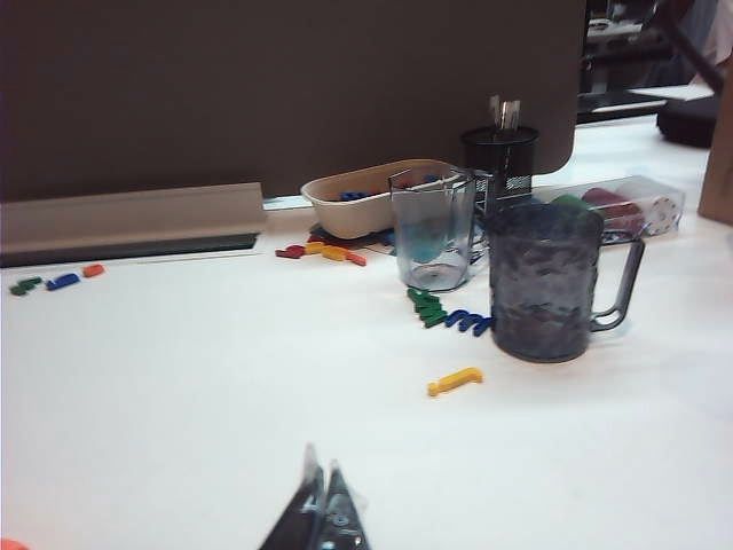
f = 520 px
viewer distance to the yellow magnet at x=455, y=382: 364 mm
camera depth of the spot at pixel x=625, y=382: 355 mm
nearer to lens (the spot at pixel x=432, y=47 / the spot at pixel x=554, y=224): the spot at pixel x=554, y=224
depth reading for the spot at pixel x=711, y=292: 447 mm
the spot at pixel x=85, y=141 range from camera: 696 mm
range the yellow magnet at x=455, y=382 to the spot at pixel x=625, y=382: 114 mm
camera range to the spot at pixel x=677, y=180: 704 mm
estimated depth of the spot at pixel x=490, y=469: 298 mm
